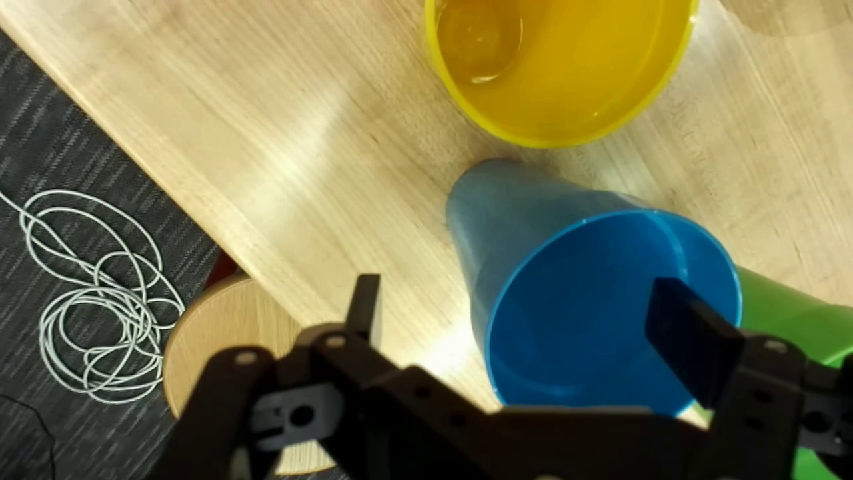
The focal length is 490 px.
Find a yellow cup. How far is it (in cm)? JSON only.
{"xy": [555, 67], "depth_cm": 22.3}
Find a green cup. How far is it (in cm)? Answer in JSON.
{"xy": [786, 314], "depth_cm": 21.0}
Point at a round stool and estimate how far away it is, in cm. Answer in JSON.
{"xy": [235, 317], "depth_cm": 64.4}
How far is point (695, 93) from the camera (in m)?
0.30
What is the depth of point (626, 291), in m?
0.19
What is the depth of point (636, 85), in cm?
16.7
